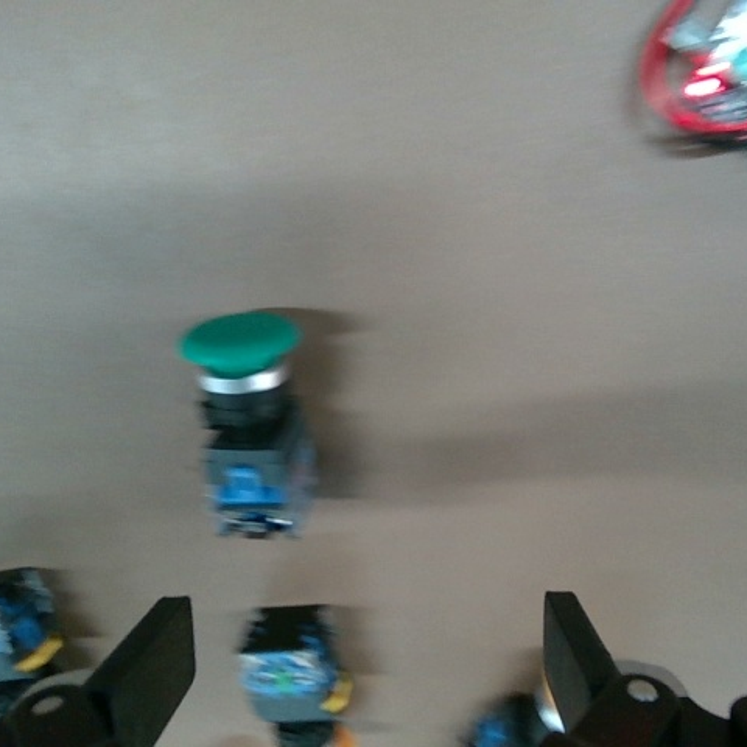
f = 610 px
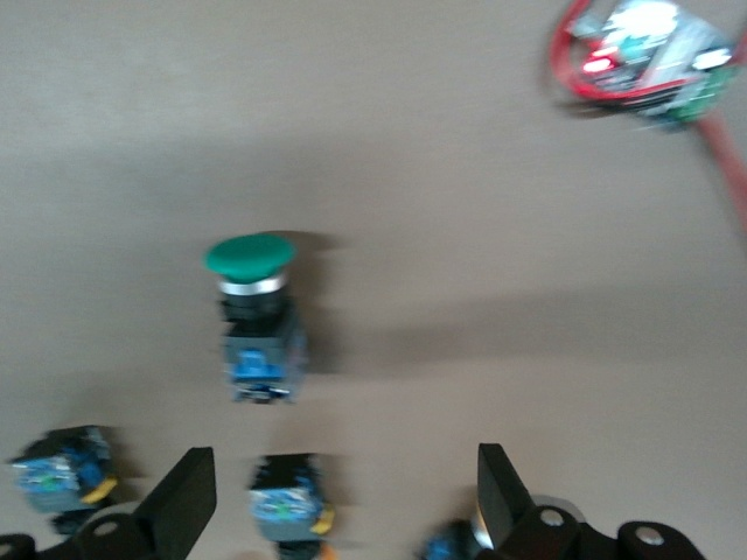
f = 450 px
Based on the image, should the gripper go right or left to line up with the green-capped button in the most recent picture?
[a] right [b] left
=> b
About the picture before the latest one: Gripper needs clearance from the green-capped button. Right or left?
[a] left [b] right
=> b
